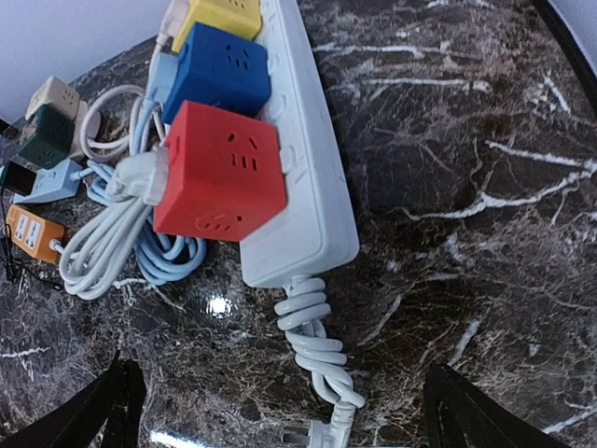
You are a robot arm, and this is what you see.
To get the white plug centred in the shot as soon as possible, should the camera turn left or right?
Left.
To find the white plug in a copy of this photo rotated 180 degrees, should you look on the left or right?
Right.
